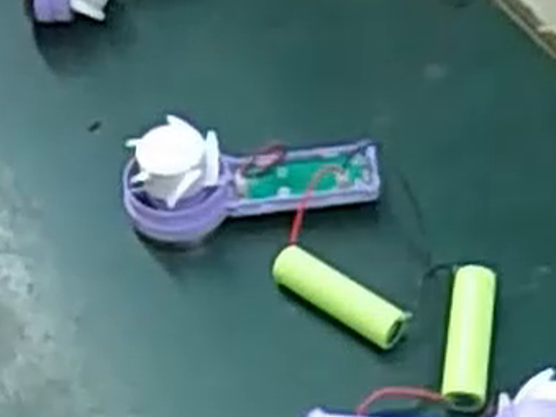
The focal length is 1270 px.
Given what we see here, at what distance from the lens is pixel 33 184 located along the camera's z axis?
51.8 centimetres

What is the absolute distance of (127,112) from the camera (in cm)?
54.2

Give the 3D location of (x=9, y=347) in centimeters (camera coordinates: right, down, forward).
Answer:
(-9.8, 5.0, 46.0)

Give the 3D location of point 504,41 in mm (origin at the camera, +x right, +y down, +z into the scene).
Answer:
(97, -72, 551)

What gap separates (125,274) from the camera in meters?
0.478

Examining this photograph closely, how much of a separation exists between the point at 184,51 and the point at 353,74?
0.080 meters

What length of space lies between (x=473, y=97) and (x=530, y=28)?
0.045 metres

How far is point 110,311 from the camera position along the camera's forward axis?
469 mm

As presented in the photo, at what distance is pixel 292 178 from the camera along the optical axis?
0.486 meters

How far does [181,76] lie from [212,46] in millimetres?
22

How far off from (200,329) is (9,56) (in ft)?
0.600

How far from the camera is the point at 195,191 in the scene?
0.473 meters

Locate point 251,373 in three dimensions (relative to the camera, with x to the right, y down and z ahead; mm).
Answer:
(-9, 58, 444)

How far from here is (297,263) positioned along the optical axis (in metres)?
0.460

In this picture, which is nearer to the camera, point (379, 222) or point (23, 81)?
point (379, 222)

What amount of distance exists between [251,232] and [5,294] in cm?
9.6

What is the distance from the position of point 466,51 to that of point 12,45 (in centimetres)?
20.3

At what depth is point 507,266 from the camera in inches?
18.12

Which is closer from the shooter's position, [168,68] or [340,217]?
[340,217]

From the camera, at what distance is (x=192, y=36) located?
57.2cm
